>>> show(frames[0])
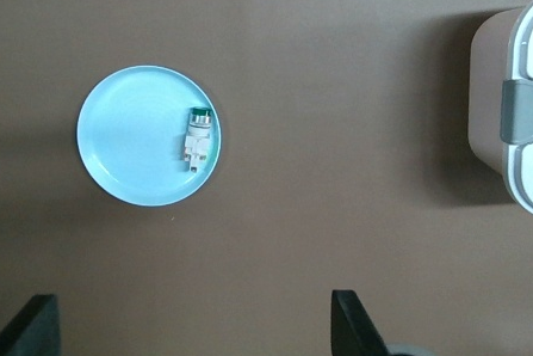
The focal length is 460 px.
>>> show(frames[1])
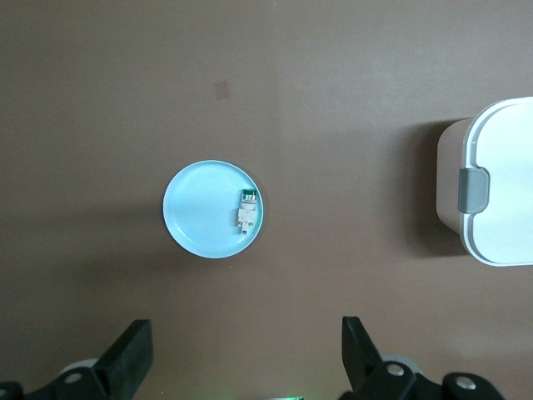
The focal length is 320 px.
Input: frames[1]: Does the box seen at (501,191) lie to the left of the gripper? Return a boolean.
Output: false
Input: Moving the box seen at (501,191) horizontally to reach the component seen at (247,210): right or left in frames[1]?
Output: left
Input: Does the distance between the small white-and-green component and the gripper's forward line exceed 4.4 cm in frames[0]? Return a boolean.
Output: false
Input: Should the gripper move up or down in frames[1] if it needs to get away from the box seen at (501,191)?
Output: down
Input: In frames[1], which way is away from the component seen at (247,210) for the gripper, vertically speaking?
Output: down
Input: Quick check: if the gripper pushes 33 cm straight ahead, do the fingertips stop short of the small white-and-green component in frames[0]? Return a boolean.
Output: true
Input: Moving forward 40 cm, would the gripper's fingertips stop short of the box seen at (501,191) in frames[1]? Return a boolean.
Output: false
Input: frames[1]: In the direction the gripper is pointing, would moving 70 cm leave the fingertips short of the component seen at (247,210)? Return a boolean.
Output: false
